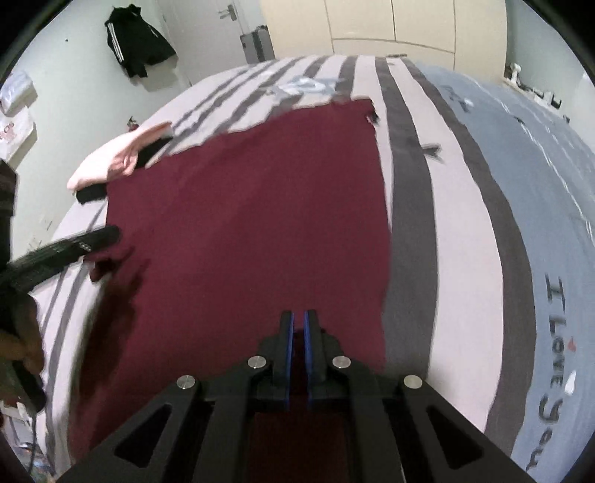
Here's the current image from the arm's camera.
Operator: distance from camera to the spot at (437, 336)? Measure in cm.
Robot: 12.7 centimetres
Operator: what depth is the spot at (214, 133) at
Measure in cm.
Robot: 35.0 centimetres
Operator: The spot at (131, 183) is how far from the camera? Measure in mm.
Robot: 280 millimetres
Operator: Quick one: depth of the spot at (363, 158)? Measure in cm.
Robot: 21.9 centimetres
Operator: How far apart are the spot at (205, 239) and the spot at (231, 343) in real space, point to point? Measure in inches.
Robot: 3.7 inches
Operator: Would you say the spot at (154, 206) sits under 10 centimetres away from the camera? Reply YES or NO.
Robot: NO
